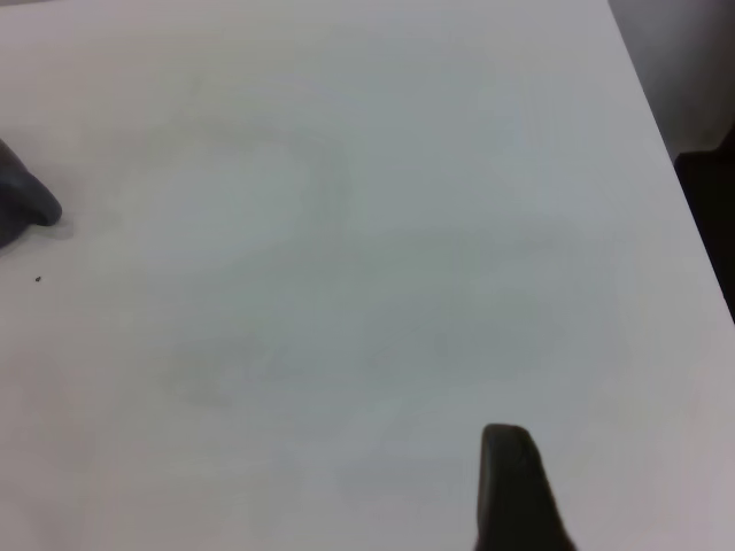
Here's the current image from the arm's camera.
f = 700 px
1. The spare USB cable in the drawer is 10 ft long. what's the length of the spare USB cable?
10 ft
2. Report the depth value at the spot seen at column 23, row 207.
56.3 cm
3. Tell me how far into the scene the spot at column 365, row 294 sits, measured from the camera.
54.0 cm
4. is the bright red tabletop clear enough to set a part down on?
The surface is pale grey-white, not red, and it's mostly clear.
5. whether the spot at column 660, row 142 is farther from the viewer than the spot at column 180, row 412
yes
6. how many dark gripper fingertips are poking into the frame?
Two.
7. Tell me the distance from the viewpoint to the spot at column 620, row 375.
49.9 cm
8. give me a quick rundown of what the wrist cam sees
Mostly a bare, pale grey-white flat surface, with its right edge running down at a slant. Dark gripper tips poke in at the left and the bottom, and there's a tiny dark speck near the left one. Past the right edge it's grey with a black area below.
